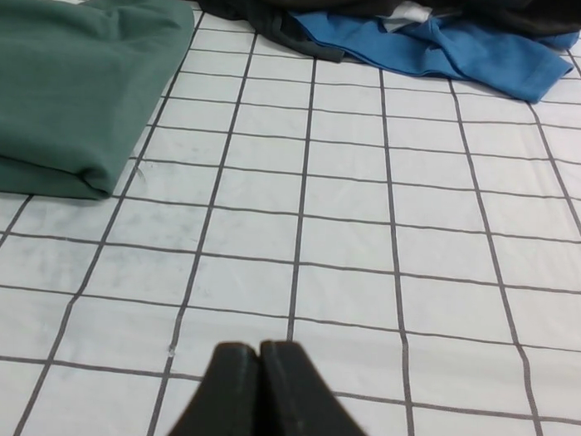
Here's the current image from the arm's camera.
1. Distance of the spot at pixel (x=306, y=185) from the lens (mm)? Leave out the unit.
422
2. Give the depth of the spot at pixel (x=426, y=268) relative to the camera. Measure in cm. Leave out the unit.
36.9
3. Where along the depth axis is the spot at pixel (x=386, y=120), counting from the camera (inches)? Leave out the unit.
19.3
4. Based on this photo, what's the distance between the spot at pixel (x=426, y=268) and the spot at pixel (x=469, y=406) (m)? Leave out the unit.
0.082
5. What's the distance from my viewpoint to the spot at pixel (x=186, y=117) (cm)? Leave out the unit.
47.7
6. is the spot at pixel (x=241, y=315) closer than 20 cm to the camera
no
